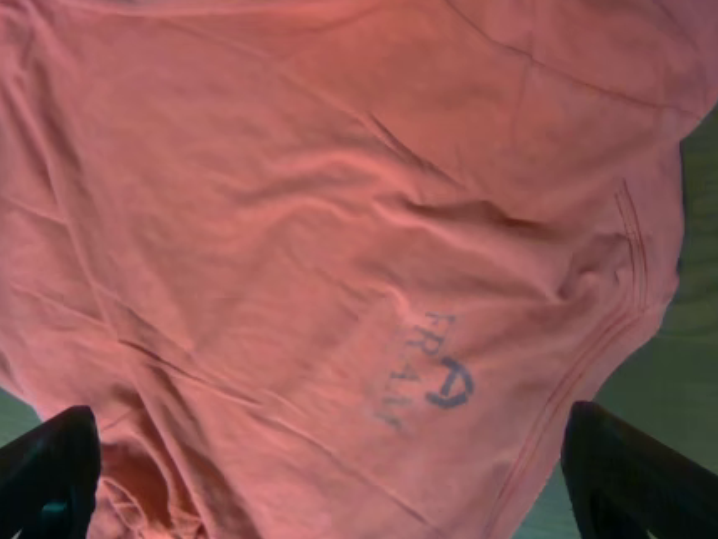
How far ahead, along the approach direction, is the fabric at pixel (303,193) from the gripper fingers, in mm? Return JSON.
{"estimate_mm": 307}
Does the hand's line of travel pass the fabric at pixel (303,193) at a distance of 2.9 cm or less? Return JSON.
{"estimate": false}
